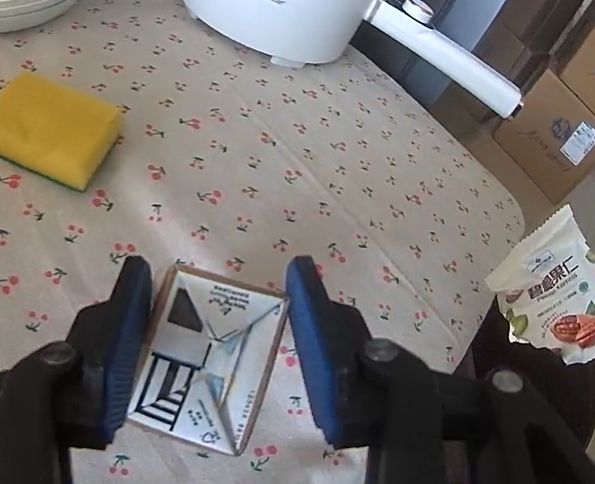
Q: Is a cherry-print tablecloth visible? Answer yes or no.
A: Yes.
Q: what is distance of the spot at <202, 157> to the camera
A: Around 31.9 cm.
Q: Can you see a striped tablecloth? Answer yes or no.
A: No.
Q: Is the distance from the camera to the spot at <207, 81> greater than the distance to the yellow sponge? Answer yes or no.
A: Yes.
